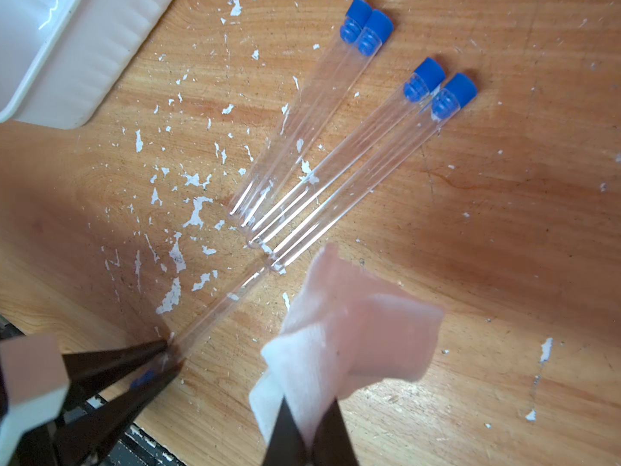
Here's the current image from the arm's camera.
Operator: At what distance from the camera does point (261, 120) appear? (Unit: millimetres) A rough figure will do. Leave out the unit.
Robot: 219
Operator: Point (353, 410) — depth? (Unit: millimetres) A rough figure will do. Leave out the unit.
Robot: 192
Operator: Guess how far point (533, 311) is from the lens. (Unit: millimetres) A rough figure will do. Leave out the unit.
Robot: 156
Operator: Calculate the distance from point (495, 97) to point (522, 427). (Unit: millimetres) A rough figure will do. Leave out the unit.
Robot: 168
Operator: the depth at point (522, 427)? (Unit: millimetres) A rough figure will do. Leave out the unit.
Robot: 158
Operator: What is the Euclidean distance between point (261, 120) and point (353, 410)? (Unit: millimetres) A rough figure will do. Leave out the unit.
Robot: 200
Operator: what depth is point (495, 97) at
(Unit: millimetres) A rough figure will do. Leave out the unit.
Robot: 161
